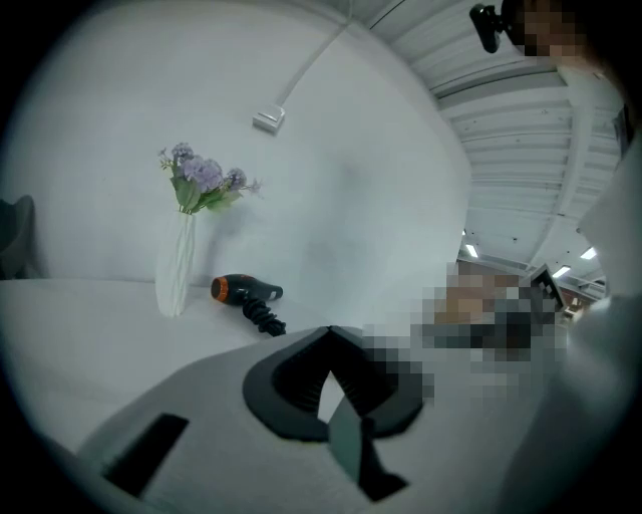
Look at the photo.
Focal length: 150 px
In terms of distance to the camera, between point (360, 265) and the dryer at (244, 291) the larger belongs to point (360, 265).
In terms of distance to the camera, between point (283, 218) and point (448, 256) the larger belongs to point (448, 256).
In terms of distance to the camera, between point (437, 213) and point (256, 248) the larger belongs to point (437, 213).
